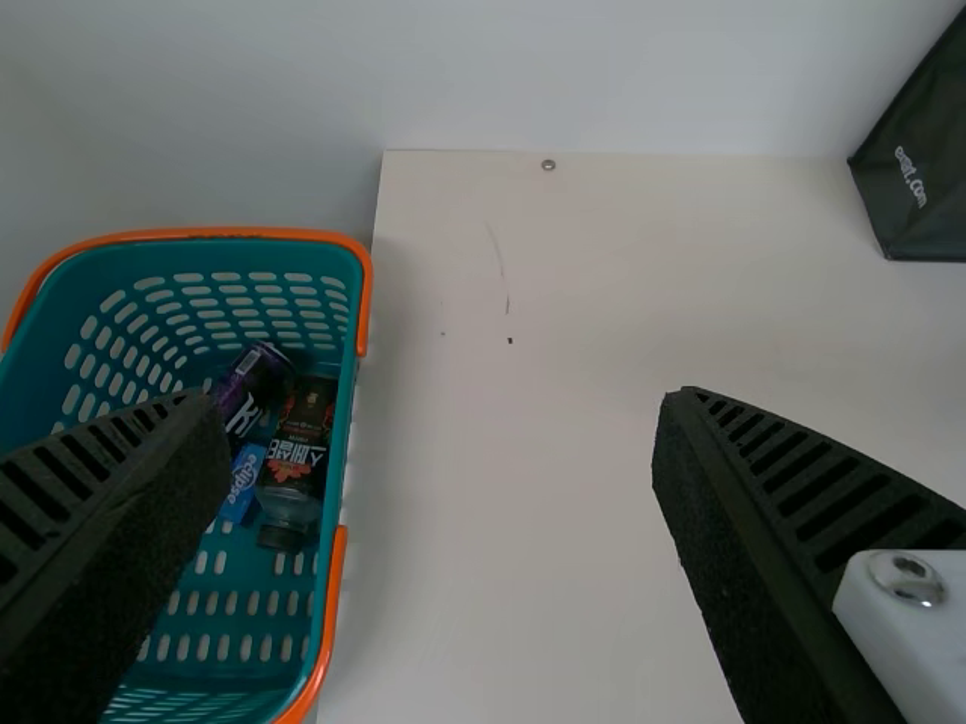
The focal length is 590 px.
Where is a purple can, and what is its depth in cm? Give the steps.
Pixel: (257, 383)
Edge pixels: (226, 372), (265, 409)
Span in the image = sqrt((265 - 226)**2 + (409 - 372)**2) = 54 px
Real span ~ 5.2 cm
Depth = focal length * real span / span in the image = 590 * 5.2 / 54 = 56.8 cm
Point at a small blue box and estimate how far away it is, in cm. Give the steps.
Pixel: (246, 466)
Edge pixels: (232, 520), (253, 443)
Span in the image = sqrt((253 - 232)**2 + (520 - 443)**2) = 80 px
Real span ~ 7.4 cm
Depth = focal length * real span / span in the image = 590 * 7.4 / 80 = 54.6 cm
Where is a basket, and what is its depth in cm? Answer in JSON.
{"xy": [132, 317], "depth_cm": 53.7}
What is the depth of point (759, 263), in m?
0.54
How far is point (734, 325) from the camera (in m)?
0.51
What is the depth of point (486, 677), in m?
0.39
